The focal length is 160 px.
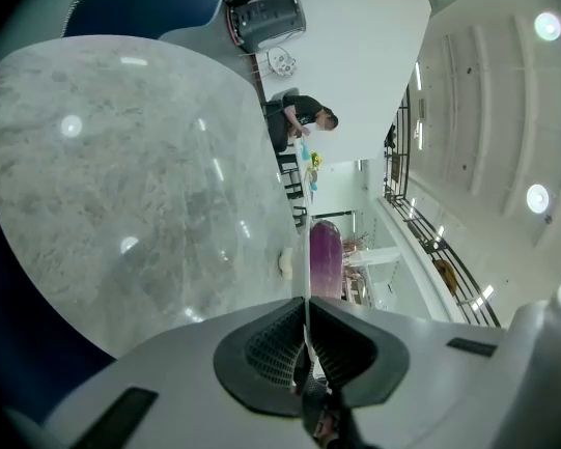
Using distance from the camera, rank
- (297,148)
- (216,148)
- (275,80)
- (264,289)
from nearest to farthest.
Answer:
(216,148) → (264,289) → (297,148) → (275,80)

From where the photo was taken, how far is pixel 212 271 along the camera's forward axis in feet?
0.784

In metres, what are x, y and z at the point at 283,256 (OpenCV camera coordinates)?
(0.009, 0.107, 0.516)

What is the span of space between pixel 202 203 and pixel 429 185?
7.964 meters

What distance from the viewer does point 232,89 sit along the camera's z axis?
0.331 metres

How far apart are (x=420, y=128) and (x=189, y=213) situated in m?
8.690

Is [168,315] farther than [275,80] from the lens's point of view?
No

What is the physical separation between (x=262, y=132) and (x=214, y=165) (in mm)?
335

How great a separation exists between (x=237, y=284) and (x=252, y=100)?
551 millimetres

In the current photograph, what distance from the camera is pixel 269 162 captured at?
553mm

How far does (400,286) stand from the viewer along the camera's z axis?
2.960m

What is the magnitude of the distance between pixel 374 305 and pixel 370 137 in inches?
127.46

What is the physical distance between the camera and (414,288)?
2.291 m

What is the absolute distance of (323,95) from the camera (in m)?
2.246

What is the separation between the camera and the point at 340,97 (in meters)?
2.215

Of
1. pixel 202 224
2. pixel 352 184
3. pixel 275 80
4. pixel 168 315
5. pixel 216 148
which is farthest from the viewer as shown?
pixel 352 184

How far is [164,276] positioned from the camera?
0.529 feet

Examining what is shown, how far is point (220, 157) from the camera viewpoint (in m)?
0.290

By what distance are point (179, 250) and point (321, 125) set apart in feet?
6.292

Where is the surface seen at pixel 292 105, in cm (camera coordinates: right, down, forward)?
(9.9, -128.1, 143.8)

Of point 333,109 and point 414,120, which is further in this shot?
point 414,120

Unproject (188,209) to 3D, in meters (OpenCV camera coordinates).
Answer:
(-0.131, -0.020, 0.211)

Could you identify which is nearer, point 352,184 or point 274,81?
point 274,81
